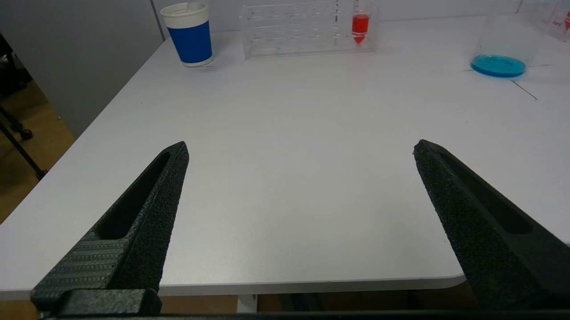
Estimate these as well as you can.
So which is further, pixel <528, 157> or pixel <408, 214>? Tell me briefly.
Pixel <528, 157> is more distant.
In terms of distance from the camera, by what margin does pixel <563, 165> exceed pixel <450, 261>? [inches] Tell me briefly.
2.6 inches behind.
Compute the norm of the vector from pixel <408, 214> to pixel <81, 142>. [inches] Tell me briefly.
Just about 15.8 inches.
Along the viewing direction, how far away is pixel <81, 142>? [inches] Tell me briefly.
About 14.7 inches.
